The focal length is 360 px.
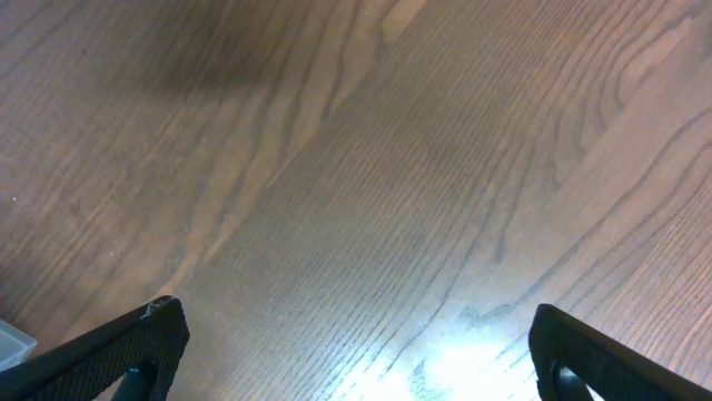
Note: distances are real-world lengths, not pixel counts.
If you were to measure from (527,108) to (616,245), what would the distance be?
0.453ft

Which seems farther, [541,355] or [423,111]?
[423,111]

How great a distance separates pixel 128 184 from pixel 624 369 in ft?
1.00

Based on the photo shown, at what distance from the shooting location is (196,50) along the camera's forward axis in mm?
276

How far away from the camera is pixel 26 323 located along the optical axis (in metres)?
0.27

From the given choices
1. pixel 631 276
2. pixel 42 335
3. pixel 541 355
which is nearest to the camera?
pixel 541 355

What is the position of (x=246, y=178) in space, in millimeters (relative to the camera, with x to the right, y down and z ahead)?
(-82, -16, 279)

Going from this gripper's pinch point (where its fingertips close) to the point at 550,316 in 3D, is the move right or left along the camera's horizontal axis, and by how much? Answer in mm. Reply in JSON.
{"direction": "right", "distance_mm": 48}

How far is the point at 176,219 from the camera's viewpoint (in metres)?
0.28

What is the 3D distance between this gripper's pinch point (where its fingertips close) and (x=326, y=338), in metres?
0.20

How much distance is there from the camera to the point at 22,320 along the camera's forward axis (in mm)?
268

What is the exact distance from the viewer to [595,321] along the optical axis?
11.79 inches

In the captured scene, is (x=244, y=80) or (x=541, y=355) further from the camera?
(x=244, y=80)

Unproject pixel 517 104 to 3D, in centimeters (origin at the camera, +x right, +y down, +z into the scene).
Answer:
(13.5, -7.8, 29.5)

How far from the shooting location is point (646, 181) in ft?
0.99

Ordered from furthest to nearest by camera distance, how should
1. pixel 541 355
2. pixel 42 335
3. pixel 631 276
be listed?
pixel 631 276 > pixel 42 335 > pixel 541 355

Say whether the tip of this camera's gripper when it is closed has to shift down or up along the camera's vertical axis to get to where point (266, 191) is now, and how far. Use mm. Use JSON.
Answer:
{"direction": "up", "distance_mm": 41}

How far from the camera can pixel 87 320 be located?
0.27 metres

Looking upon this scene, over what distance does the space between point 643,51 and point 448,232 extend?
0.747 feet

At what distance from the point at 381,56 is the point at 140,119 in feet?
0.63

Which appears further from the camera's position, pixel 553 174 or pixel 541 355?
pixel 553 174

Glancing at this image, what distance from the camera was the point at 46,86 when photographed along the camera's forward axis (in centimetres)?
26.9

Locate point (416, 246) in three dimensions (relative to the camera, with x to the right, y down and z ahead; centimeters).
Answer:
(5.1, 3.8, 28.8)

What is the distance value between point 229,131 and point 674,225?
37.8cm

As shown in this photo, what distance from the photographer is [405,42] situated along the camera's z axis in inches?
11.33

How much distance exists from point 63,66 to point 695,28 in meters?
0.52

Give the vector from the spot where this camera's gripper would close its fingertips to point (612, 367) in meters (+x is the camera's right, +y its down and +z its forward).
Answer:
(0.047, -0.004, -0.030)
